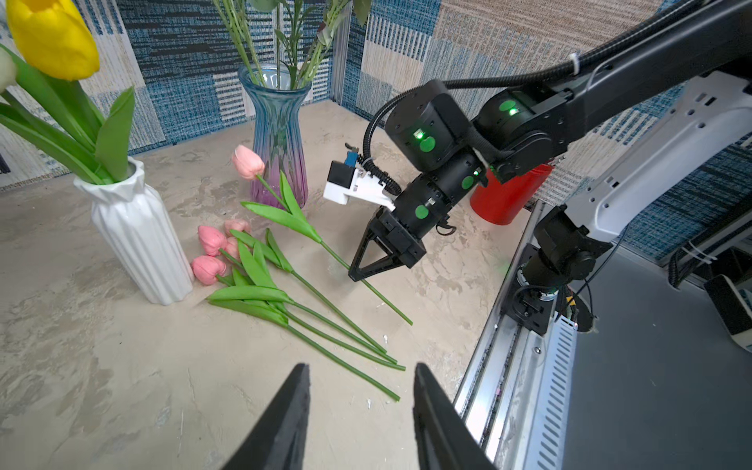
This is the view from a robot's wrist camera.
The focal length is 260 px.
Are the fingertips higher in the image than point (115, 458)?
Yes.
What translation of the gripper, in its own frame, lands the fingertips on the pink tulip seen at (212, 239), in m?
Go 0.211 m left, 0.092 m down and 0.262 m forward.
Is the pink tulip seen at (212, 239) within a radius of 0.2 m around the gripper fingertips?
No
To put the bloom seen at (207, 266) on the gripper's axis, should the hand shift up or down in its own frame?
In the tool frame, the vertical direction toward the bloom seen at (207, 266) is down.
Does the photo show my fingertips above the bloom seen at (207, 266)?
No.
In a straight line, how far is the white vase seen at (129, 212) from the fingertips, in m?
approx 0.281 m
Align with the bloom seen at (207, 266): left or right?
Left for the bloom seen at (207, 266).
